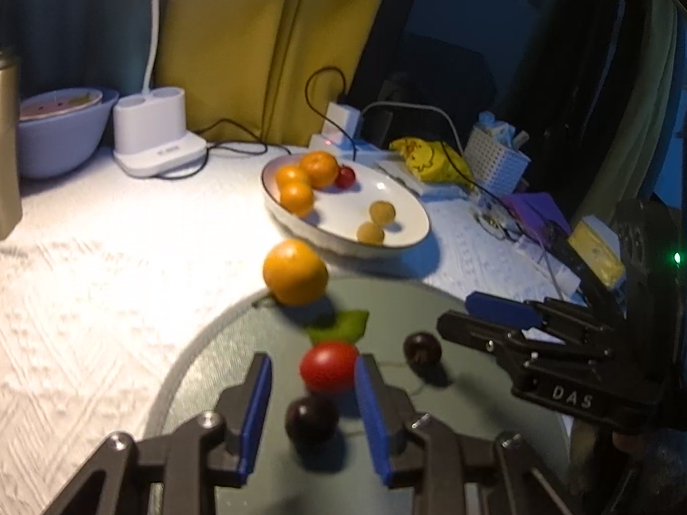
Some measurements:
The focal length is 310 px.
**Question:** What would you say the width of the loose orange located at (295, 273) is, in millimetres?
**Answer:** 37 mm

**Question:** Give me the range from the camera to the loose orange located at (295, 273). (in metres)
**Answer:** 0.182 m

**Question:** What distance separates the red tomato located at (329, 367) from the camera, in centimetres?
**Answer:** 15.5 cm

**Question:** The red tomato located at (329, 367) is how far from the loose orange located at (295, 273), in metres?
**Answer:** 0.060 m

